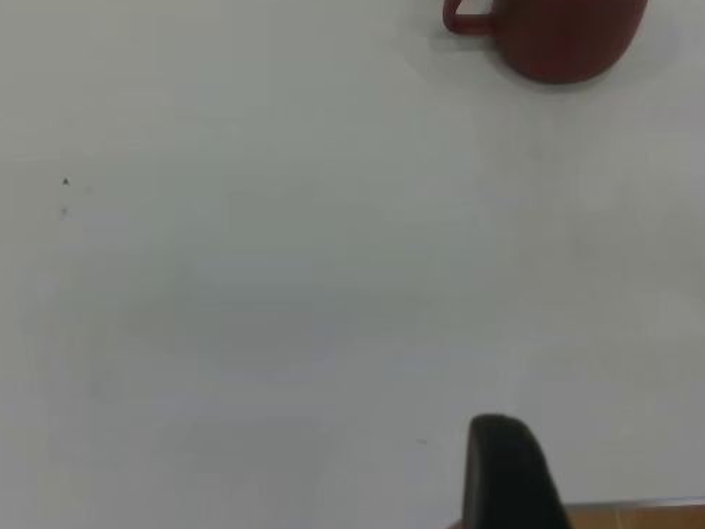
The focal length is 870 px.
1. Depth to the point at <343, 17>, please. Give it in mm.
About 610 millimeters.
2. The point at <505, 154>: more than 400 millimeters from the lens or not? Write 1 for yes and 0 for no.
1
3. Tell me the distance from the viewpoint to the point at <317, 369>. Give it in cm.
About 49.5 centimeters.
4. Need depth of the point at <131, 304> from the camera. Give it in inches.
About 19.9 inches.
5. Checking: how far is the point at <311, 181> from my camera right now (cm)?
About 55.0 centimeters.
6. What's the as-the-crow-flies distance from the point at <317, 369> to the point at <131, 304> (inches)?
About 4.5 inches.
